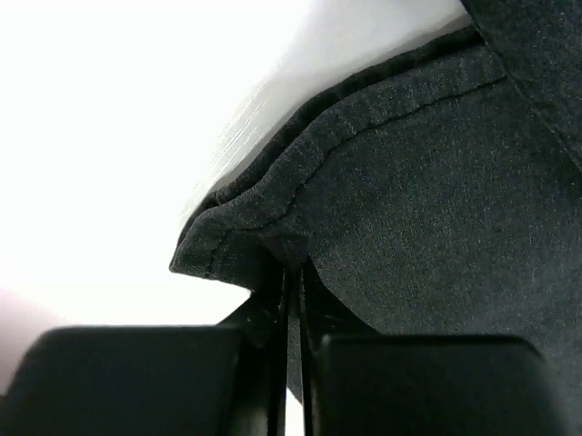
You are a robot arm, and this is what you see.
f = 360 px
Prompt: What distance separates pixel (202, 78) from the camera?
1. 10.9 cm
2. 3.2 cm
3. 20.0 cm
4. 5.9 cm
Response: 1. 10.9 cm

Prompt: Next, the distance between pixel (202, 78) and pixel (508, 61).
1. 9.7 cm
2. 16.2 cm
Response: 1. 9.7 cm

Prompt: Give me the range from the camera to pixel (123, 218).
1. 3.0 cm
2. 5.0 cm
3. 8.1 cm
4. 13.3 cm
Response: 4. 13.3 cm

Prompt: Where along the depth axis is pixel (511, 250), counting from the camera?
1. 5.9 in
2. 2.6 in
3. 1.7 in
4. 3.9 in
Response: 1. 5.9 in

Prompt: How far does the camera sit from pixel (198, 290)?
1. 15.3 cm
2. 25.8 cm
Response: 1. 15.3 cm

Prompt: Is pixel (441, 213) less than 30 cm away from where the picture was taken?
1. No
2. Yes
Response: 2. Yes

